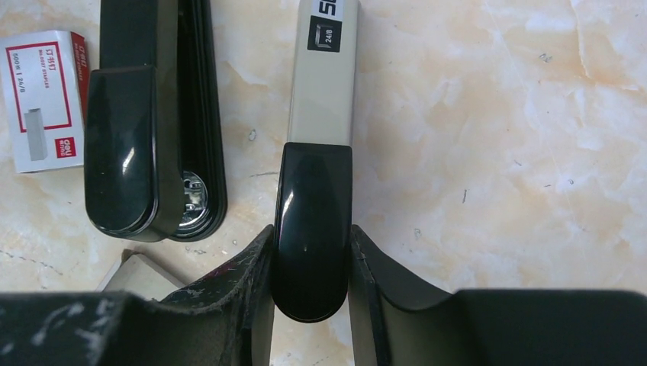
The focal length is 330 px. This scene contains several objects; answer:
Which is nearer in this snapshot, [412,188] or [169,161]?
[169,161]

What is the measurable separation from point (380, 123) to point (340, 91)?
54 mm

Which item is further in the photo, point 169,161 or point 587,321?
point 169,161

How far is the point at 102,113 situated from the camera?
4.64 inches

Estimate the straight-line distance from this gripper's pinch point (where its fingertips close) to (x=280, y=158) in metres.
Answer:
0.047

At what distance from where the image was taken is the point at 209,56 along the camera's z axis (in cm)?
17.0

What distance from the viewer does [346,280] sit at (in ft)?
0.385

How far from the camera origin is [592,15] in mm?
169

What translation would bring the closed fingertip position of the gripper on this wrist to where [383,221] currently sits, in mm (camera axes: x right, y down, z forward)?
(35, -1, 25)

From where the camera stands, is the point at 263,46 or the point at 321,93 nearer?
the point at 321,93

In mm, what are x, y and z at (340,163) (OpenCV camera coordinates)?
(6, -8, 118)

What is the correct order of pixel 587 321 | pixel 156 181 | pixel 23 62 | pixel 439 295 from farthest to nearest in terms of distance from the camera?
1. pixel 23 62
2. pixel 156 181
3. pixel 439 295
4. pixel 587 321

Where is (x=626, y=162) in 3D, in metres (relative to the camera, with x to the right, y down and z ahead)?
(0.157, -0.012, 0.170)

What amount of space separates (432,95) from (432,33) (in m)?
0.032

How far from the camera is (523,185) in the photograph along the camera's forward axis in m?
0.171

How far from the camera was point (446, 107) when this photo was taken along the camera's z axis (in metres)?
0.172

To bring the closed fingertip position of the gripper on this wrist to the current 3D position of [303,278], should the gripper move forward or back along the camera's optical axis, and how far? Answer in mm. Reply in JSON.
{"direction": "back", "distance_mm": 34}

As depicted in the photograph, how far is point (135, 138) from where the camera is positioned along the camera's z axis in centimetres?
11.7

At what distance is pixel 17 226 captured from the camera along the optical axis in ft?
0.587

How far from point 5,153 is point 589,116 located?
1.027ft

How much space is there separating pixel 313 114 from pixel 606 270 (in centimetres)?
17.4

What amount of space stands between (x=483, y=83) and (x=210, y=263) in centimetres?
17.3

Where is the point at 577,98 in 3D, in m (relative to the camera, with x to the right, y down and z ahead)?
(0.132, -0.045, 0.170)

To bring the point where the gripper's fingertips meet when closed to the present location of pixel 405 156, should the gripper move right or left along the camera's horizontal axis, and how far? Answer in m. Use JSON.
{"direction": "right", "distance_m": 0.047}

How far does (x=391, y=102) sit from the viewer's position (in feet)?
0.566

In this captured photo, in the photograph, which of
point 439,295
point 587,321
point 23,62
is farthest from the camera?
point 23,62

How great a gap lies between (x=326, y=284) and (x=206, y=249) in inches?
3.49
